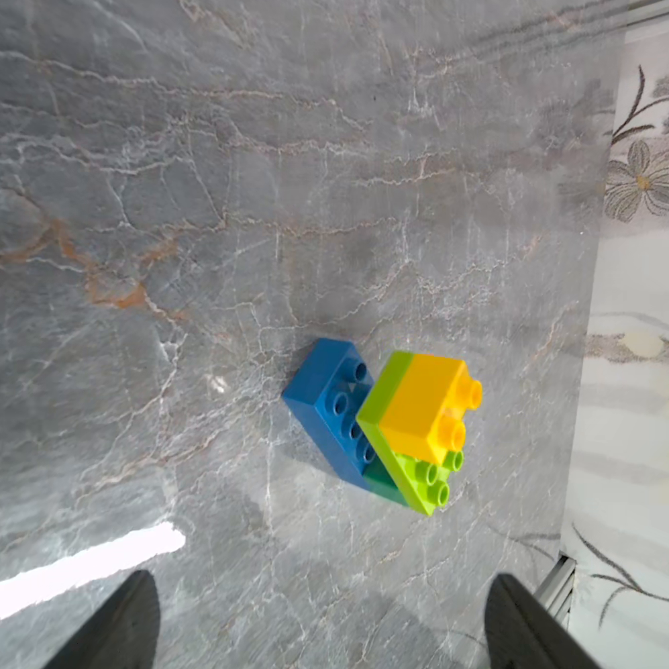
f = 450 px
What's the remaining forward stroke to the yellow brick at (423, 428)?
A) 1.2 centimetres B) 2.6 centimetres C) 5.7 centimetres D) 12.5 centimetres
C
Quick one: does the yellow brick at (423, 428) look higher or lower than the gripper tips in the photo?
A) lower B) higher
B
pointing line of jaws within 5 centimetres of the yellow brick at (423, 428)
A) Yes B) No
A
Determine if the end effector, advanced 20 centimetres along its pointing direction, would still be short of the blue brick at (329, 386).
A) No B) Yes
A
